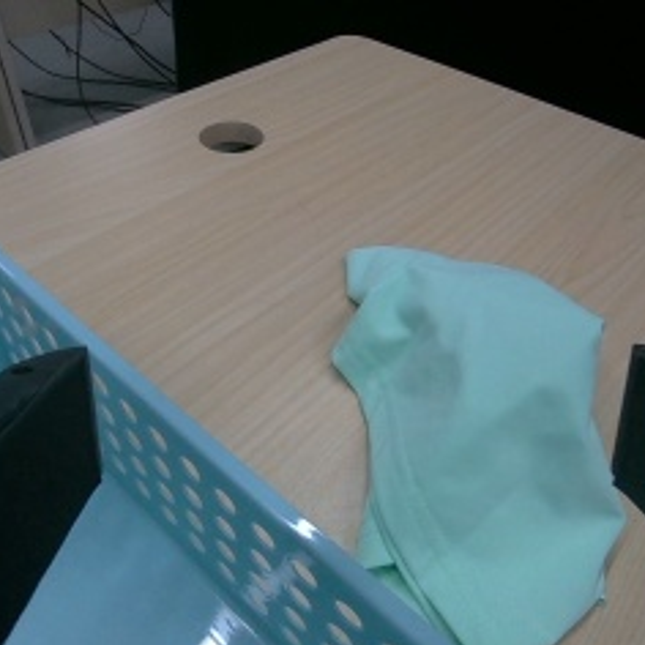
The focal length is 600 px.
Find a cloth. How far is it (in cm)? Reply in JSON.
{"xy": [468, 348], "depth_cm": 23.8}
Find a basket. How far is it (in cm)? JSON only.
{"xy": [195, 569], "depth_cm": 22.0}
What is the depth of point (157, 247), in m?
0.357
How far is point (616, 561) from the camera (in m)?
0.235
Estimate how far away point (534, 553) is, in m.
0.220
